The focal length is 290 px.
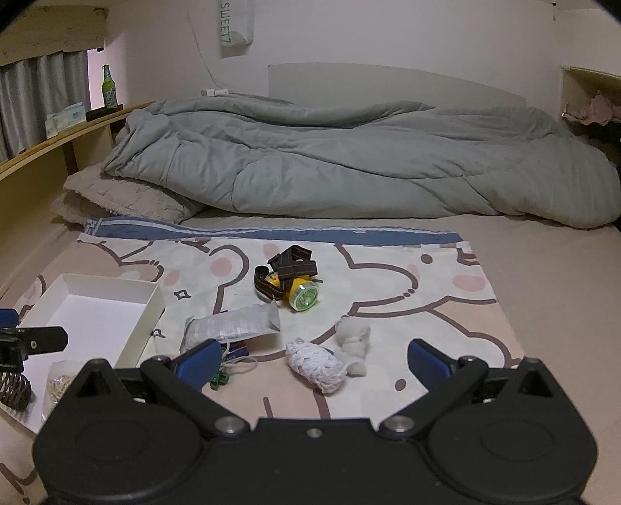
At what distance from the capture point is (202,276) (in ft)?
1.68

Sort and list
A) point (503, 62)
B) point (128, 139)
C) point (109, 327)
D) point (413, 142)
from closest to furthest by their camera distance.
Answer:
point (109, 327), point (128, 139), point (413, 142), point (503, 62)

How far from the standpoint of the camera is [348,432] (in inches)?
2.15

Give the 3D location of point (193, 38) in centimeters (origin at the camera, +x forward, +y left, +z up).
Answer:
(85.4, 52.4, 99.2)

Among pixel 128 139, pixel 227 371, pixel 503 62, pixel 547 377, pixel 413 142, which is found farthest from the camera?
pixel 503 62

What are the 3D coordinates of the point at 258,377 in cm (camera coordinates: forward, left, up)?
(35.0, 7.4, -13.5)

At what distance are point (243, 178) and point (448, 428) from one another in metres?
0.73

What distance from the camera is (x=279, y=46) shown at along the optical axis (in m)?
0.89

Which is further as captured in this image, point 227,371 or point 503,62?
point 503,62

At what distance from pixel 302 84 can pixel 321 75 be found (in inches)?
3.27

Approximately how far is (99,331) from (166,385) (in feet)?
1.52

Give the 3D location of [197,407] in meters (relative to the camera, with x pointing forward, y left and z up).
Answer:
(0.061, 0.029, -0.033)

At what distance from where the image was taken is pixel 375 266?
0.52 m

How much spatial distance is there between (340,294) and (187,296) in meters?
0.27

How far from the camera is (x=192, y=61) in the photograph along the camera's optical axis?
922mm

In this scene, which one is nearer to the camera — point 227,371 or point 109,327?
point 227,371

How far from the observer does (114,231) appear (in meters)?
0.60

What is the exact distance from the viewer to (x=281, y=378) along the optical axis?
0.35 m

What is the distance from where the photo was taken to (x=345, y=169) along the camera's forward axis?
2.282 ft

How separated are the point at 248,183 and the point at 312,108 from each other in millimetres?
401

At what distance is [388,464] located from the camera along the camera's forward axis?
0.04 metres

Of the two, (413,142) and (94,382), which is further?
(413,142)

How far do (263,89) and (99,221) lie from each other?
2.667ft
